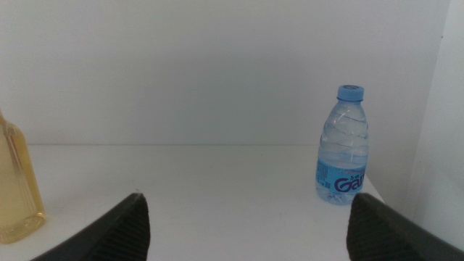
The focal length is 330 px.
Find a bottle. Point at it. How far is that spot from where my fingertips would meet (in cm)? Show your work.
Where the fingertips would meet: pixel (250, 217), depth ≈ 11.9 cm
Bottle: pixel (344, 147), depth ≈ 43.7 cm
Forward = object depth - fingertip depth = 43.7 - 11.9 = 31.8 cm
Right of the fingertips ≈ 14.2 cm
Down from the fingertips ≈ -0.8 cm
Distance = sqrt(forward^2 + right^2 + down^2) = sqrt(31.8^2 + 14.2^2 + (-0.8)^2) = 34.8 cm
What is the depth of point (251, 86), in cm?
61.6
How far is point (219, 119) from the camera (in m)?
0.643
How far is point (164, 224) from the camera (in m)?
0.419
